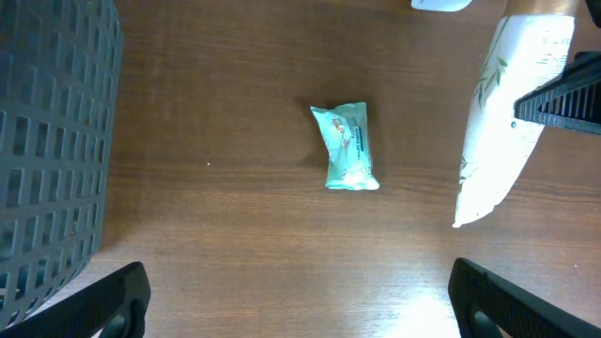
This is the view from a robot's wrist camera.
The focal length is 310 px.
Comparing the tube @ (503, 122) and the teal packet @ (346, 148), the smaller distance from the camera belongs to the tube.
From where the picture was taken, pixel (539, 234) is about 48 cm away.
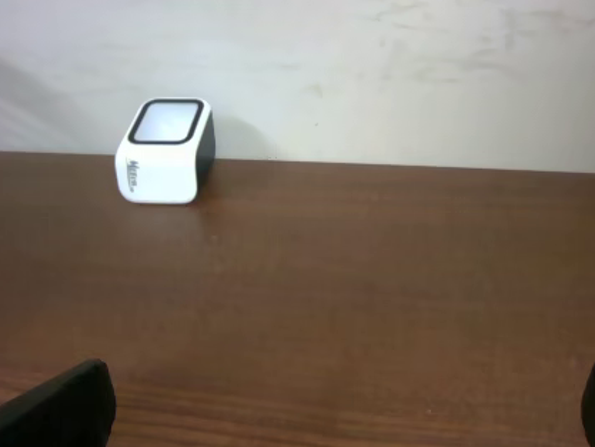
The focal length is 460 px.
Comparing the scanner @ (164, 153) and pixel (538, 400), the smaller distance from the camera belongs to pixel (538, 400).
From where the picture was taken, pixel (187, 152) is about 52 cm away.
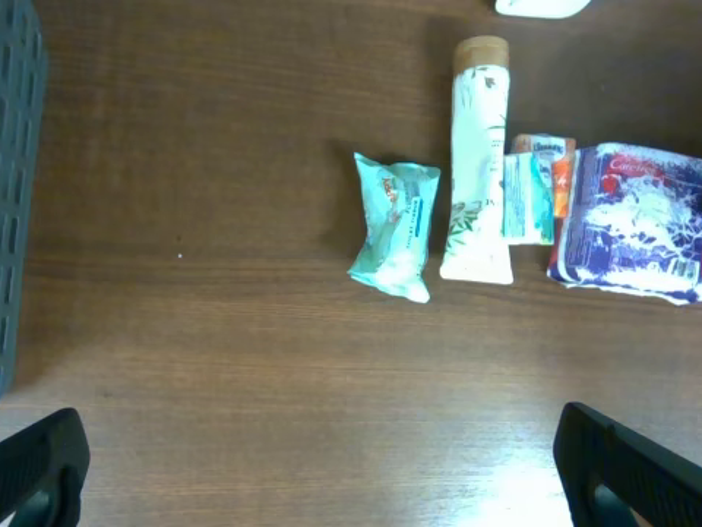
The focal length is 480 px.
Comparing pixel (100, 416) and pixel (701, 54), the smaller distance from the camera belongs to pixel (100, 416).
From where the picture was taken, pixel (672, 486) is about 7 cm away.
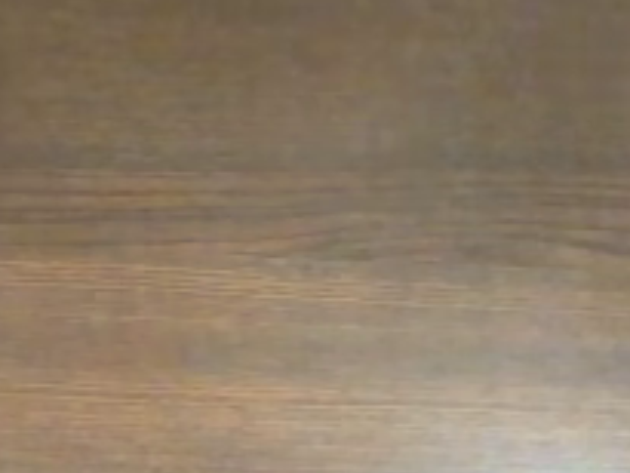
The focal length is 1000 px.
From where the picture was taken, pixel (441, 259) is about 45 cm away.
